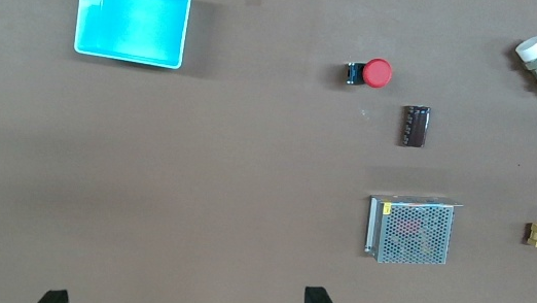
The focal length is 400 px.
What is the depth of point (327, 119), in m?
0.611
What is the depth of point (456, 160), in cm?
62.3
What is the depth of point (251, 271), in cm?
65.3
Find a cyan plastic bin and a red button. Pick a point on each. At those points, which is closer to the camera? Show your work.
Cyan plastic bin: pixel (132, 15), depth ≈ 58.7 cm
Red button: pixel (377, 74), depth ≈ 52.9 cm
Compare the depths: 52.9 < 58.7
Closer: red button
